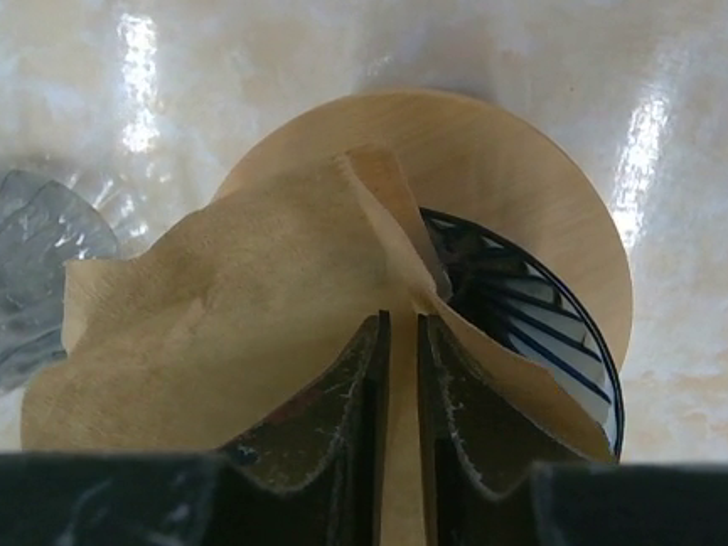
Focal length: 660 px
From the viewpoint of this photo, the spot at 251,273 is 148mm away.
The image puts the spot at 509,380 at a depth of 117mm.
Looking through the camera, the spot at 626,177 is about 294mm away.
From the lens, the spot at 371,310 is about 147mm away.
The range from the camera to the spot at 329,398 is 96mm.
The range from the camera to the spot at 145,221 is 343mm.
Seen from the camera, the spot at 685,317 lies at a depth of 315mm.
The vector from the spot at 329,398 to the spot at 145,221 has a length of 272mm.
